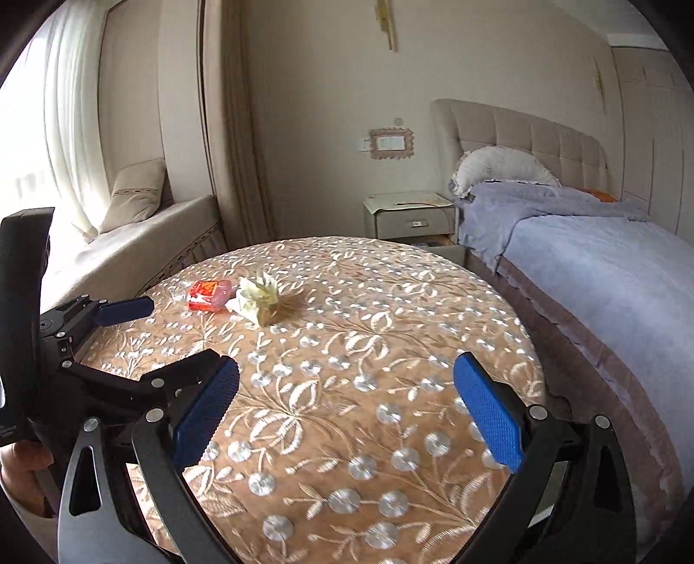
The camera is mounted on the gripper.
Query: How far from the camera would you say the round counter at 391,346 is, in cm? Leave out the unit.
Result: 31.9
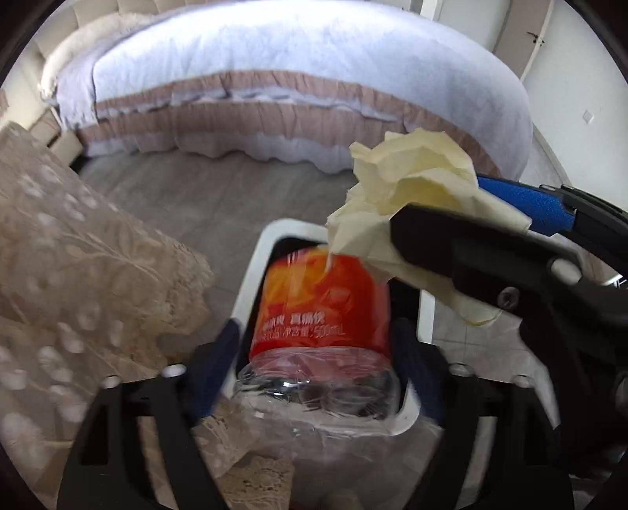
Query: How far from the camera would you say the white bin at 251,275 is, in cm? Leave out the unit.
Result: 24.4
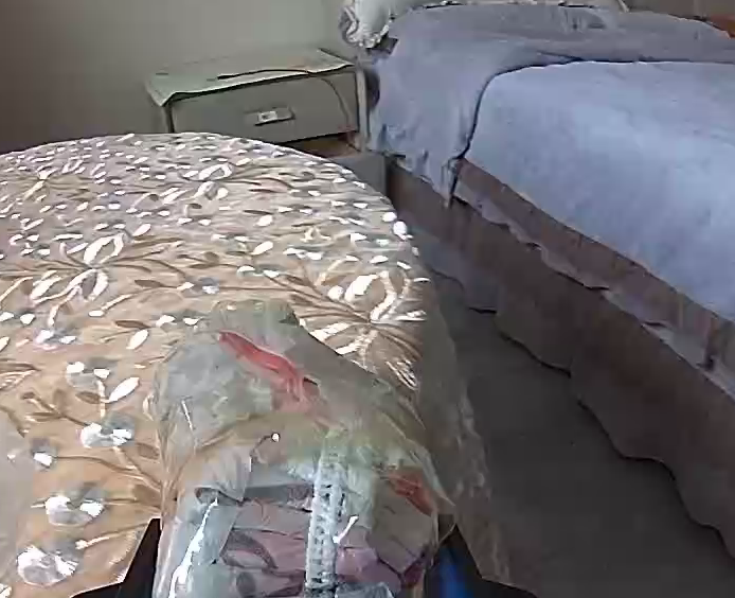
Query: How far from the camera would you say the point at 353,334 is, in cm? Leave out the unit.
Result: 32.4
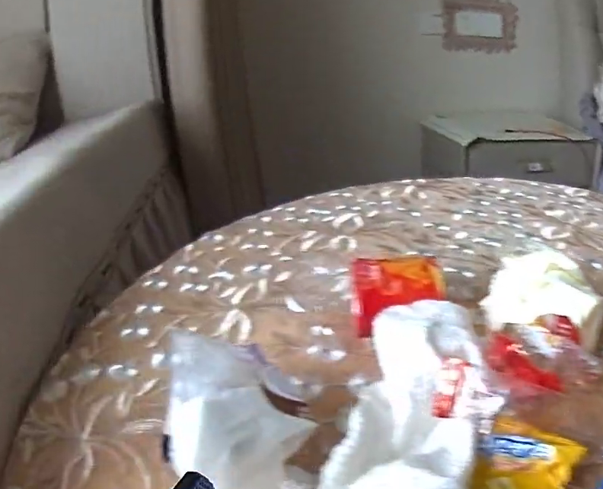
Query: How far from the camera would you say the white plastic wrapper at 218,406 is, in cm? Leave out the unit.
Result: 20.3
